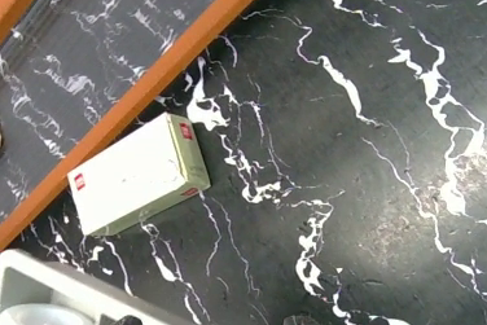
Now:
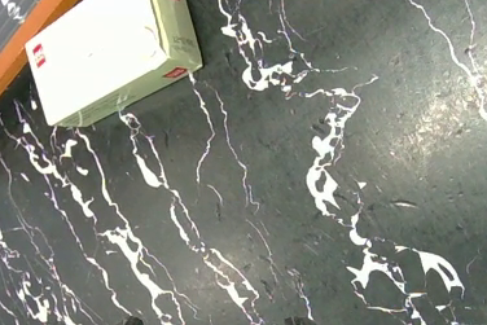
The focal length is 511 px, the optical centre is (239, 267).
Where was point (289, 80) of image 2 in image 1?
[278, 195]
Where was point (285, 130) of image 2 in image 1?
[277, 231]
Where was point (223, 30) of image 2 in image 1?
[226, 160]
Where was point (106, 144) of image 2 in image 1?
[129, 248]
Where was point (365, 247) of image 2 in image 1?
[346, 319]
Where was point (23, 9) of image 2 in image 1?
[64, 148]
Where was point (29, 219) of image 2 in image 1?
hidden
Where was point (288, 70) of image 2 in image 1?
[277, 188]
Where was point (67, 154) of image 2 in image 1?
[95, 258]
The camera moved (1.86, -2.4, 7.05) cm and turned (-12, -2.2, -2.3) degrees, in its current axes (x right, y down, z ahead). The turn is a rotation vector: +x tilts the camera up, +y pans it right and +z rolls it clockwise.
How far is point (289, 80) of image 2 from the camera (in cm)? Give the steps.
In image 1: (278, 195)
Lens distortion: small
Corrected for the turn = (278, 195) rotated by (12, 2.2, 2.3) degrees = (306, 82)
Shift in x = 306 - 289 = 17 px
Pixels from centre = 306 - 239 = 67 px
Depth = (focal length * move right - pixels from centre * move ahead) / shift = (511 * 1.86 - 67 * 7.05) / 17 = (950.46 - 472.35) / 17 = 478.11 / 17 = 28.1 cm
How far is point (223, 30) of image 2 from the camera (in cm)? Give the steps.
In image 1: (226, 160)
Lens distortion: small
Corrected for the turn = (226, 160) rotated by (12, 2.2, 2.3) degrees = (252, 41)
Shift in x = 252 - 223 = 29 px
Pixels from centre = 252 - 239 = 13 px
Depth = (focal length * move right - pixels from centre * move ahead) / shift = (511 * 1.86 - 13 * 7.05) / 29 = (950.46 - 91.65) / 29 = 858.81 / 29 = 29.6 cm
